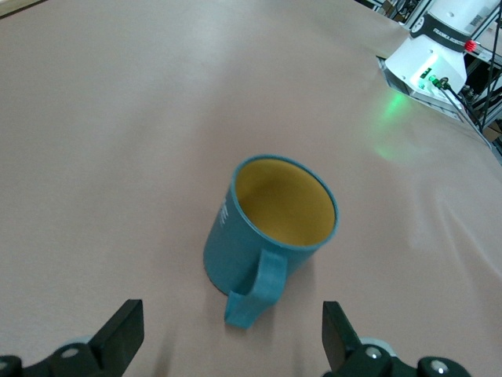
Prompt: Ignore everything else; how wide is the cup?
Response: Approximately 6.6 centimetres

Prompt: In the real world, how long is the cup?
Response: Approximately 11.9 centimetres

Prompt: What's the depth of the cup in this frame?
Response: Approximately 26.5 centimetres

